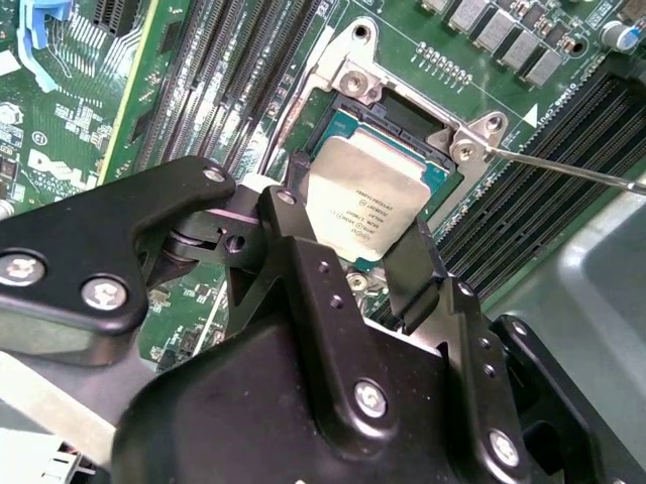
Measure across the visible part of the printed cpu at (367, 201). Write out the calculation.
True span ≈ 4.3 cm
Edges: (311, 169), (408, 225)
Span in pixels = √((408 - 311)² + (225 - 169)²) = 112 px
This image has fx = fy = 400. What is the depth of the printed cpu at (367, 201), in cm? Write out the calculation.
Distance = focal length × true span / span in pixels = 400 × 4.3 / 112 = 15.4 cm
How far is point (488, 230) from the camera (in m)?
0.161
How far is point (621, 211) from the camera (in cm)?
15.7
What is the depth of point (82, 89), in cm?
13.4
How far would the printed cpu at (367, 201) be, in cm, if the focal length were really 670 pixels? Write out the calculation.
Distance = focal length × true span / span in pixels = 670 × 4.3 / 112 = 25.7 cm
